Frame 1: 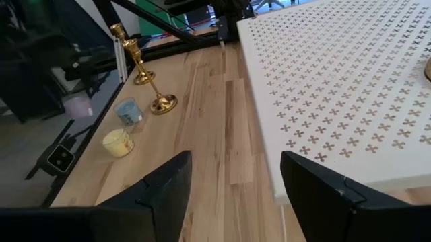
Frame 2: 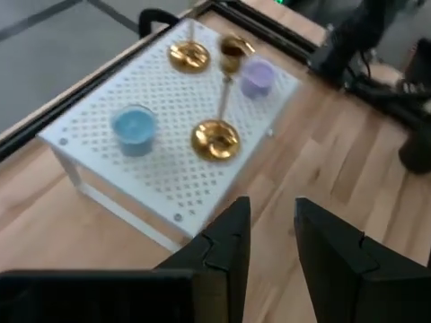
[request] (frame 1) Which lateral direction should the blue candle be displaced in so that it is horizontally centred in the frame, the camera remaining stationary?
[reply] Right
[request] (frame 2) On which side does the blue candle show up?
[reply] Left
